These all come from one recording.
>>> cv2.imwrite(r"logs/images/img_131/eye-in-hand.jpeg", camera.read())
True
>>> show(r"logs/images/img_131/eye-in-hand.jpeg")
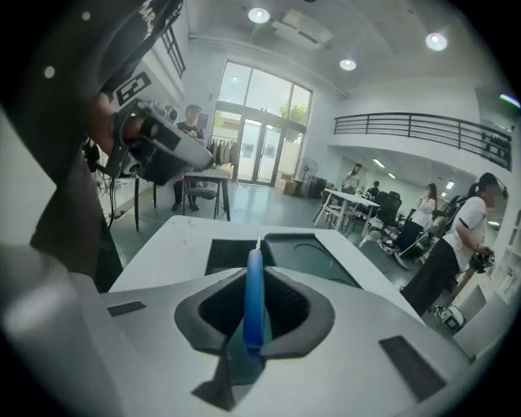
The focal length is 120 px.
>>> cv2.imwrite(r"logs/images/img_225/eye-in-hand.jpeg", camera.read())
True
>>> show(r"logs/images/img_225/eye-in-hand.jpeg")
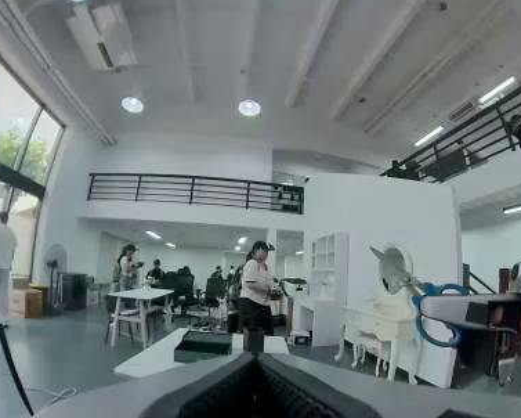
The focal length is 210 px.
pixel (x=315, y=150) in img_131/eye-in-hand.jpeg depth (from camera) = 15.0 ft
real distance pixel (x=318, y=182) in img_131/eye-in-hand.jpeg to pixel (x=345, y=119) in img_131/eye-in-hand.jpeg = 9.7 ft
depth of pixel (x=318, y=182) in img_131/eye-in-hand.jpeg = 14.7 ft
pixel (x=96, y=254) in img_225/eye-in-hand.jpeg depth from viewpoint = 17.3 ft
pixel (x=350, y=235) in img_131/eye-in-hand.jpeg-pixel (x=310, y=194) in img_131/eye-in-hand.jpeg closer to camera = Pixel (x=350, y=235) in img_131/eye-in-hand.jpeg
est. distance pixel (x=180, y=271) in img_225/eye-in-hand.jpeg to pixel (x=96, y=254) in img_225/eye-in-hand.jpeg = 10.9 ft
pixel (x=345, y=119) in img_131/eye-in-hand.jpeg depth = 12.4 ft
